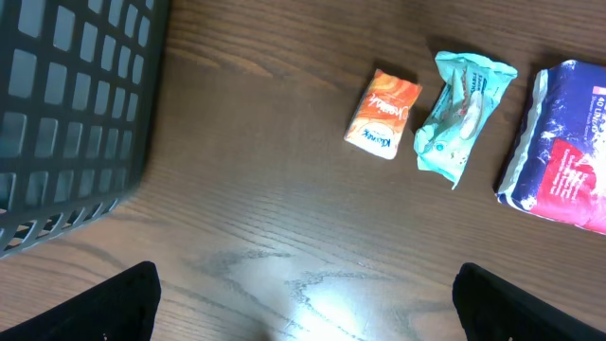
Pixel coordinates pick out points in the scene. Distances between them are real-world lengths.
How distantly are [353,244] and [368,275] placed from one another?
0.036 meters

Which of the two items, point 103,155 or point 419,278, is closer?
point 103,155

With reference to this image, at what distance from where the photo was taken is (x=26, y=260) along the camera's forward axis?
362 millimetres

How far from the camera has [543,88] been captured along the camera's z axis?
10.62 inches

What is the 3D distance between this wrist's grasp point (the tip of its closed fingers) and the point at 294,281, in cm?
25.0

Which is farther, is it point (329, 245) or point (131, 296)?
point (329, 245)

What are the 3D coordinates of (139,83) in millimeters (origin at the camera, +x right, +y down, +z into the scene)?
(-158, -83, 291)

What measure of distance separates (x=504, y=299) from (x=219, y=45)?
34.1 centimetres

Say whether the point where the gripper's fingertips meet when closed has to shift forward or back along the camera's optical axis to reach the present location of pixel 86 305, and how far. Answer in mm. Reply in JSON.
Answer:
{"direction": "back", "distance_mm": 29}

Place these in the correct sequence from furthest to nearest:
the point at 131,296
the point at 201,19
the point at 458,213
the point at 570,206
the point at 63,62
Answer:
the point at 201,19, the point at 458,213, the point at 570,206, the point at 63,62, the point at 131,296

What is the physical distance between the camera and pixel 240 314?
13.27 inches

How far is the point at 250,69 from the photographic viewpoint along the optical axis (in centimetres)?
33.1

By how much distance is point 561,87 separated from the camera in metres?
0.254

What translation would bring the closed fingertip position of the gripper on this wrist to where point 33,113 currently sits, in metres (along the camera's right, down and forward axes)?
(-0.161, -0.068, 0.086)

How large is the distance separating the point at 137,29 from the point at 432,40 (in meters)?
0.282

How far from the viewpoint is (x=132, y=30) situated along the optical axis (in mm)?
264

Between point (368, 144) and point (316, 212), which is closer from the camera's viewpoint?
point (368, 144)

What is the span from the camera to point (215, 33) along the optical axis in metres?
0.334

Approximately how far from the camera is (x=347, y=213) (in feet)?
1.063

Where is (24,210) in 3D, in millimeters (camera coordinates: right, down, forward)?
(-174, 25, 189)

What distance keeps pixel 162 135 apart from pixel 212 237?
12.6 cm

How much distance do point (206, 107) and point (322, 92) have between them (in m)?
0.127

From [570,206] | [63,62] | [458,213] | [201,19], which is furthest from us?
[201,19]

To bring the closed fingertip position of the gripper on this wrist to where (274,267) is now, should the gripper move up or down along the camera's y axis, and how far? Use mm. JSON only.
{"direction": "down", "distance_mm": 71}

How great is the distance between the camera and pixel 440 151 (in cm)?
27.3

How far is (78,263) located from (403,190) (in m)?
0.380

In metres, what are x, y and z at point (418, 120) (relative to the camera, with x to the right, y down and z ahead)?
(0.115, -0.052, 0.315)
